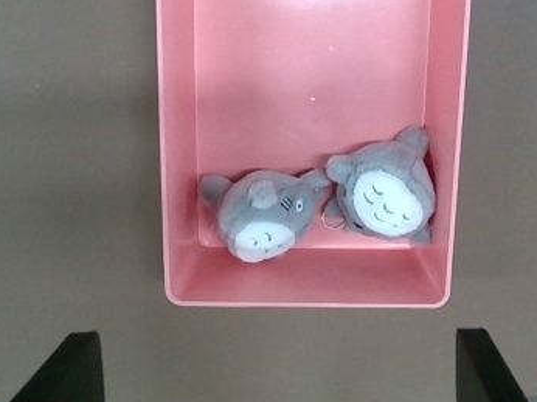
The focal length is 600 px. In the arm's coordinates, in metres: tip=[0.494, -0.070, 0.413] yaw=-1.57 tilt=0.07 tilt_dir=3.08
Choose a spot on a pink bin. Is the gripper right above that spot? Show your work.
Pink bin: at (312, 27)
Spot straight below the gripper: (304, 102)
Gap right in the image ≈ 0.009 m
Gap up in the image ≈ 0.071 m
Image right, in the arm's axes = (cos(yaw), sin(yaw)) = (cos(-1.57), sin(-1.57)) = (0.001, -1.000)
Image up, in the arm's axes = (-sin(yaw), cos(yaw)) = (1.000, 0.001)
Move = gap right × image right + gap up × image up = 0.009 × (0.001, -1.000) + 0.071 × (1.000, 0.001) = (0.071, -0.009) m
Target = tip + move = (0.494, -0.070) + (0.071, -0.009) = (0.565, -0.079) m
Distance to move = √(0.071² + (-0.009)²) = 0.072 m
Lined up (within 0.02 m)? 0.072 ≥ 0.02, so no
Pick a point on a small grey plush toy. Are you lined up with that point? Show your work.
Small grey plush toy: at (385, 193)
Spot straight below the gripper: (304, 102)
Gap right in the image ≈ 0.070 m
Gap up in the image ≈ -0.069 m
Image right, in the arm's axes = (cos(yaw), sin(yaw)) = (cos(-1.57), sin(-1.57)) = (0.001, -1.000)
Image up, in the arm's axes = (-sin(yaw), cos(yaw)) = (1.000, 0.001)
Move = gap right × image right + gap up × image up = 0.070 × (0.001, -1.000) + (-0.069) × (1.000, 0.001) = (-0.069, -0.070) m
Target = tip + move = (0.494, -0.070) + (-0.069, -0.070) = (0.425, -0.140) m
Distance to move = √((-0.069)² + (-0.070)²) = 0.098 m
Lined up (within 0.02 m)? 0.098 ≥ 0.02, so no
